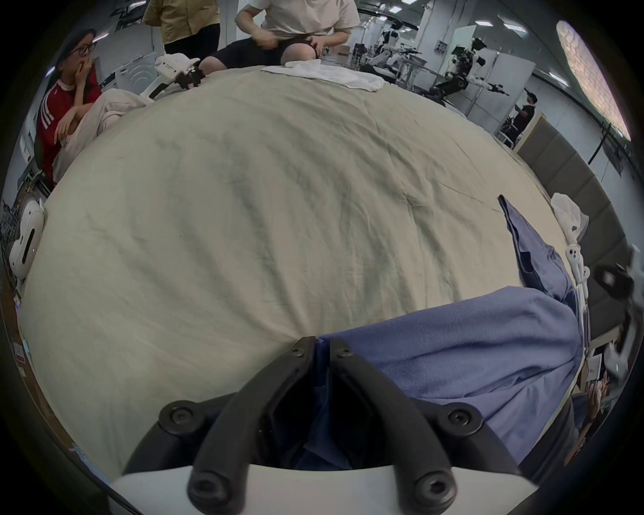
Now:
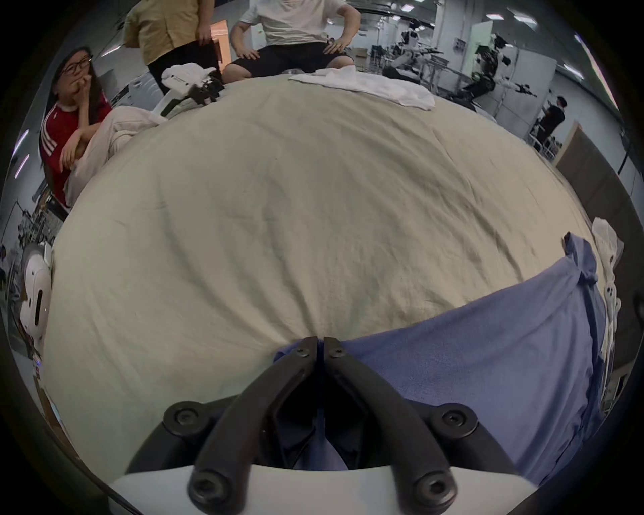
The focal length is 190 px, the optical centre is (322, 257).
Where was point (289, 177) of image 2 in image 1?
[243, 121]
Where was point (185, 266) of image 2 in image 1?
[171, 161]
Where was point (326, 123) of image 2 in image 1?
[277, 97]
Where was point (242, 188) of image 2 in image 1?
[213, 127]
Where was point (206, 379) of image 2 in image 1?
[167, 205]
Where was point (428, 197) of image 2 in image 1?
[333, 127]
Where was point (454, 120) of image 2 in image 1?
[396, 99]
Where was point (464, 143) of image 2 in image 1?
[393, 110]
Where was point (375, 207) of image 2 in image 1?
[292, 130]
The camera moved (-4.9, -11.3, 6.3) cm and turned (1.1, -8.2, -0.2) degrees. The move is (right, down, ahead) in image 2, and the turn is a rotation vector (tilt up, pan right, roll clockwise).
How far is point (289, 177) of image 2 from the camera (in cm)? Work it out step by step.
In image 1: (243, 121)
Lens distortion: too large to triangulate
Estimated depth ≈ 15.6 cm
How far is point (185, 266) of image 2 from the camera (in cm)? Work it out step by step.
In image 1: (171, 161)
Lens distortion: too large to triangulate
Estimated depth ≈ 11.5 cm
